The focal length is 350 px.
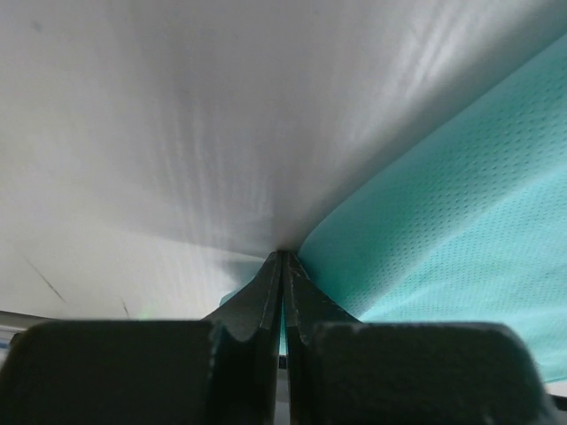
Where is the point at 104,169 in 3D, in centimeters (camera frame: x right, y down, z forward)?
(-6.1, -1.6, 11.7)

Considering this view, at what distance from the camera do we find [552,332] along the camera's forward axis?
0.175 metres

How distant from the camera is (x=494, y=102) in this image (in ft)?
0.259

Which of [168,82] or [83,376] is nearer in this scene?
[83,376]

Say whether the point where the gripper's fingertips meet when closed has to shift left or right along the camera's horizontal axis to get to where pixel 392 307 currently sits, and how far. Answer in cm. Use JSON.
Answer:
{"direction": "right", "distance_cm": 5.0}

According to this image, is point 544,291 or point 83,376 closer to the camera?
point 83,376

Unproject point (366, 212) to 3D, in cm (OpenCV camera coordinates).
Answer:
(2.6, -0.2, 11.1)

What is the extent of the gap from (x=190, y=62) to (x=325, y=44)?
3.2cm

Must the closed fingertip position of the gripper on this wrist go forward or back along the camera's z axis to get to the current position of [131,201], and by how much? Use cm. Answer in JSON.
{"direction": "back", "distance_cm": 2.0}

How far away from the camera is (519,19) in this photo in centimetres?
6.8

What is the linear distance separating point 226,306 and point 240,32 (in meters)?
0.064

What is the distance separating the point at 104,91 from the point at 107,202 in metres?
0.052

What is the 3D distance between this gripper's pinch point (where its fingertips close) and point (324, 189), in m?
0.047

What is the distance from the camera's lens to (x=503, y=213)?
0.106m

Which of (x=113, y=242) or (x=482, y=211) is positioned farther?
(x=113, y=242)

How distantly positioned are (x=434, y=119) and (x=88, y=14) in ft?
0.278

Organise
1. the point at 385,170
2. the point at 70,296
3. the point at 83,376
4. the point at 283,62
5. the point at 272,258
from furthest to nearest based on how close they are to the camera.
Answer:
the point at 70,296
the point at 272,258
the point at 385,170
the point at 283,62
the point at 83,376

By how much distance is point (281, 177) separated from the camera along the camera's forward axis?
11.1cm

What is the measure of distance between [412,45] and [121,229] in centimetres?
12.8

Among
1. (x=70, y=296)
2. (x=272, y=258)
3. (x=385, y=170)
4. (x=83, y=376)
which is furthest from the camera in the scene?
(x=70, y=296)

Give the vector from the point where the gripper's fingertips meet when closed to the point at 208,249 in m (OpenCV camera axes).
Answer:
(-0.032, -0.003, 0.003)

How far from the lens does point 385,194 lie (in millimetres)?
104

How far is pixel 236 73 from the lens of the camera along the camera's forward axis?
0.276 ft

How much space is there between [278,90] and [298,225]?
0.057 metres

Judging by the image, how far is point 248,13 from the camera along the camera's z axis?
2.86 inches

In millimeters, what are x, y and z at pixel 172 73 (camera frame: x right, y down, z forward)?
(-28, -36, 86)

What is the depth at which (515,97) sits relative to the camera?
3.04 inches
